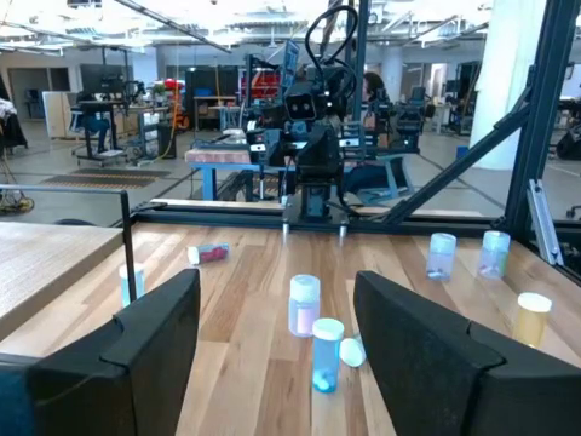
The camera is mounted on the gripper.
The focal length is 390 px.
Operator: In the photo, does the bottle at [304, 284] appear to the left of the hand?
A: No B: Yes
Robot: A
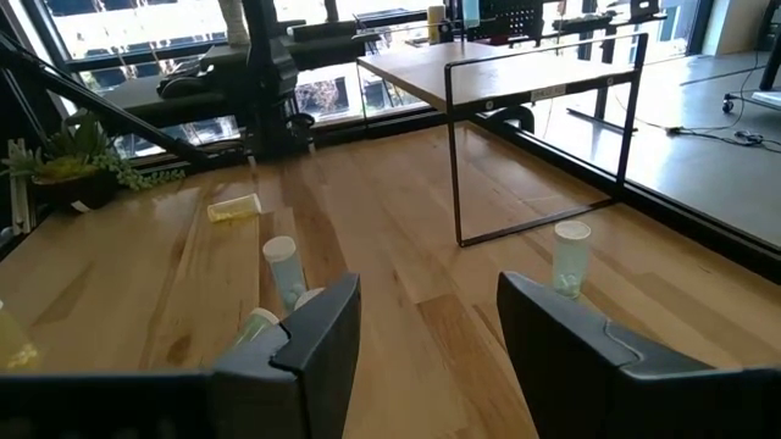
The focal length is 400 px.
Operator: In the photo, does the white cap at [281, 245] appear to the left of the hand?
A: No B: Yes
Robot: B
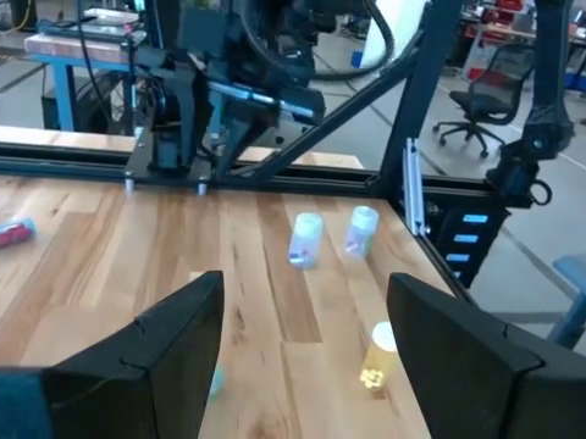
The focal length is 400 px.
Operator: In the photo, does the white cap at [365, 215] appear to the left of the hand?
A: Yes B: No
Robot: B
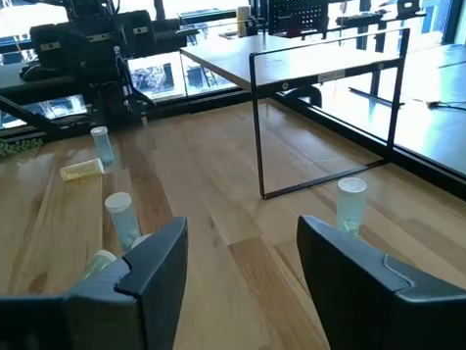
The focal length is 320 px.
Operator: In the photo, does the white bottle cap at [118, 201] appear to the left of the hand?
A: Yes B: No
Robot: A
